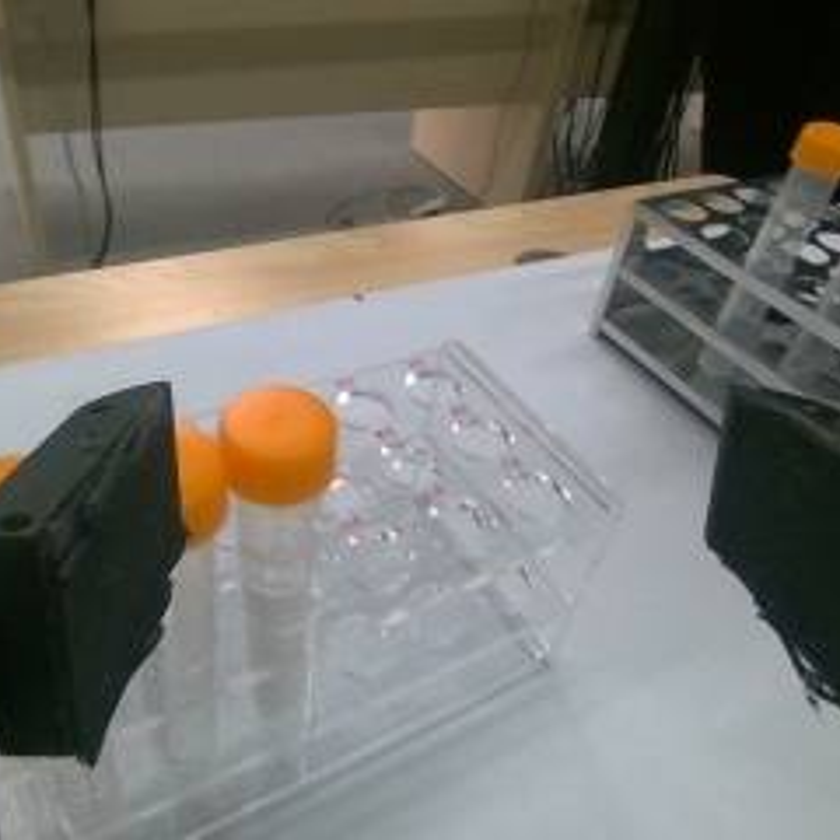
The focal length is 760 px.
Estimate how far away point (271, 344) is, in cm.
35.4
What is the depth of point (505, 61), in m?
1.61
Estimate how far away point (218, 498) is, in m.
0.12
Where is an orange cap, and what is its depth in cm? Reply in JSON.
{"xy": [278, 428], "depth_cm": 13.0}
